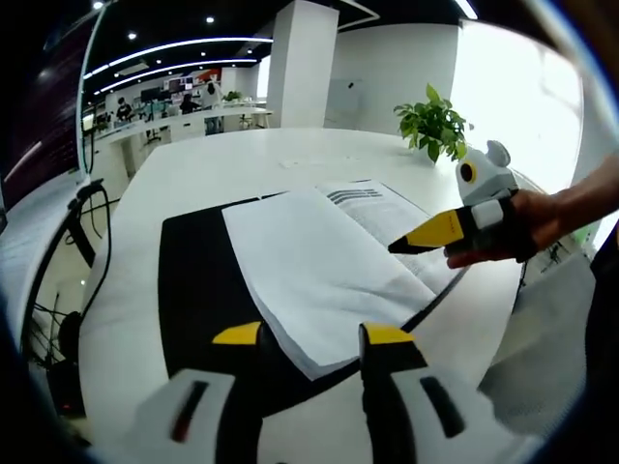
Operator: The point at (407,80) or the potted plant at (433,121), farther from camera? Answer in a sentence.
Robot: Between the point at (407,80) and the potted plant at (433,121), the more distant from the lens is the point at (407,80).
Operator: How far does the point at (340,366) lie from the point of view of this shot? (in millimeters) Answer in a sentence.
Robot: Looking through the camera, the point at (340,366) is about 151 mm away.
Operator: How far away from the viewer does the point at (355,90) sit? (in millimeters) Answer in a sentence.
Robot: In camera coordinates, the point at (355,90) has a depth of 2661 mm.
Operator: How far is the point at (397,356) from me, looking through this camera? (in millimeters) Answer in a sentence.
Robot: The distance from the camera to the point at (397,356) is 72 mm.
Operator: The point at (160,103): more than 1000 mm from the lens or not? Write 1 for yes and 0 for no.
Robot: 1
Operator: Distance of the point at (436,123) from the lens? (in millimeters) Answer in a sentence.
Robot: The distance between the lens and the point at (436,123) is 695 mm.
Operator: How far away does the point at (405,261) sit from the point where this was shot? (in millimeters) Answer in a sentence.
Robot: In camera coordinates, the point at (405,261) has a depth of 258 mm.
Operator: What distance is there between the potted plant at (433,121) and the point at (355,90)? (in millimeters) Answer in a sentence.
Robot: The real-world distance between the potted plant at (433,121) and the point at (355,90) is approximately 2658 mm.
